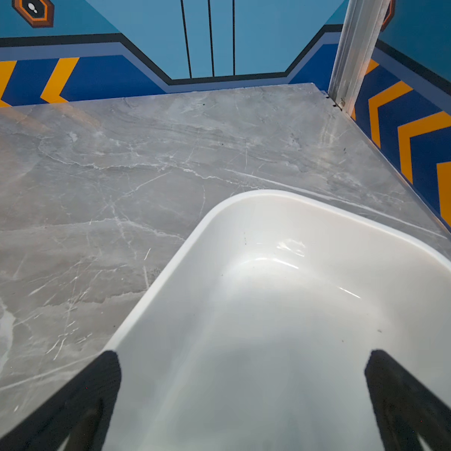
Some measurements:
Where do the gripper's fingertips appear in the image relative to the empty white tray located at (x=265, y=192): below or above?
Below
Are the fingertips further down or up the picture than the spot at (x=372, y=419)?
Up
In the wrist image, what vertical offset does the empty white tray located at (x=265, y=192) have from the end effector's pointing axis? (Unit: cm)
Up: 2 cm
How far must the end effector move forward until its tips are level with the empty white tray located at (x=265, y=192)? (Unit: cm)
10 cm
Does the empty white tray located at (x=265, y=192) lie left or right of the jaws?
Right
